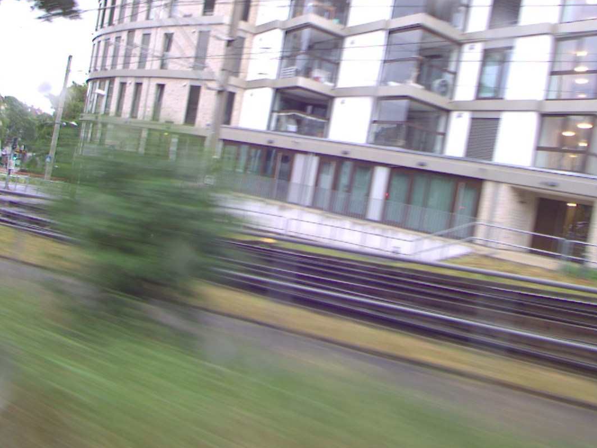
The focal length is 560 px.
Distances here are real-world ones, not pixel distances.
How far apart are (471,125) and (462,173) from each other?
304 cm

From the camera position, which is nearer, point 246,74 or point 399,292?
point 399,292

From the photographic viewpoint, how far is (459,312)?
8570mm

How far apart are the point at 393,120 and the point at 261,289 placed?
642 inches

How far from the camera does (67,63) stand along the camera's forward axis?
52.7m

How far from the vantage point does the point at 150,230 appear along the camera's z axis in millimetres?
3101

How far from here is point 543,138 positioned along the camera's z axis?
21.7 metres

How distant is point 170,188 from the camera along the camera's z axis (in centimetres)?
328

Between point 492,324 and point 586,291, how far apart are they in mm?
7879

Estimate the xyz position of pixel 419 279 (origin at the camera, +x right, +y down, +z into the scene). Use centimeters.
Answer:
(284, 125, 1302)

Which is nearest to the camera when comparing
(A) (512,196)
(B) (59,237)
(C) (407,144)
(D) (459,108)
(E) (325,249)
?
(B) (59,237)

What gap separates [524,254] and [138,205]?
18.9m

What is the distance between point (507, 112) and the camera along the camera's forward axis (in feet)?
72.2

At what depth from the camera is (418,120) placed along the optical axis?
86.3ft

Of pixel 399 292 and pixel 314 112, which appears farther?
pixel 314 112

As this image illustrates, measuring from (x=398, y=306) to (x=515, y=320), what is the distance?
219 cm

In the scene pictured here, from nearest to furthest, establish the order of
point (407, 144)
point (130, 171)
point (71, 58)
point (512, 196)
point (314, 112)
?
point (130, 171) < point (512, 196) < point (407, 144) < point (314, 112) < point (71, 58)

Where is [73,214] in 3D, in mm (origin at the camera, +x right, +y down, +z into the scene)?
(-1199, -51, 2984)

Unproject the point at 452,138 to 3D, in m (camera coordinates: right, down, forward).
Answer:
(6.75, -3.63, 24.21)

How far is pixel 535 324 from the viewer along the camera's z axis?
937cm

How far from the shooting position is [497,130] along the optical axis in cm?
2244

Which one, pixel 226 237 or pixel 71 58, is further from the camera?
pixel 71 58

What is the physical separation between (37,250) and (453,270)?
11125 millimetres
